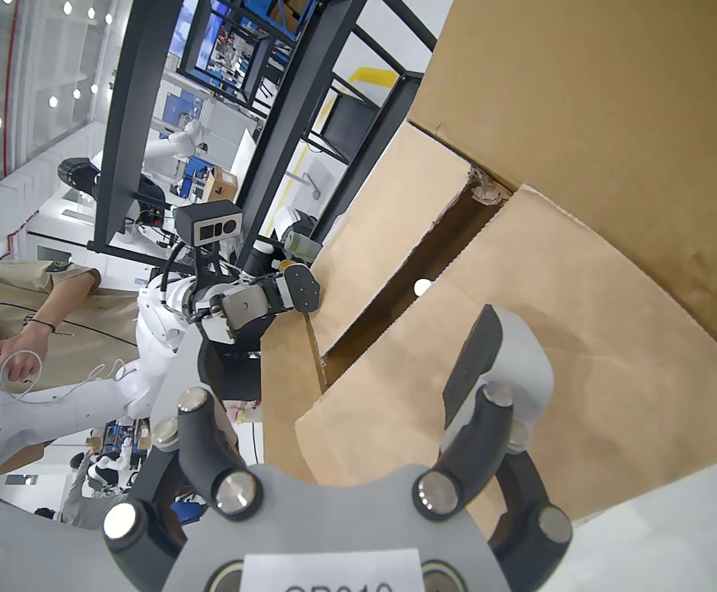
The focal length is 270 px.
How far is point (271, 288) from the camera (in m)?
0.32
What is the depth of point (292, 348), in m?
0.33
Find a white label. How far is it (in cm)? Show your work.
Pixel: (369, 570)
Opposite edges: (242, 570), (420, 570)
Size in the image = 420 - 242 = 178 px
Physical size ≈ 3.2 cm
Distance from the camera = focal length × physical size / size in the image = 270 × 3.2 / 178 = 4.9 cm
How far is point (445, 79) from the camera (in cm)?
20.8
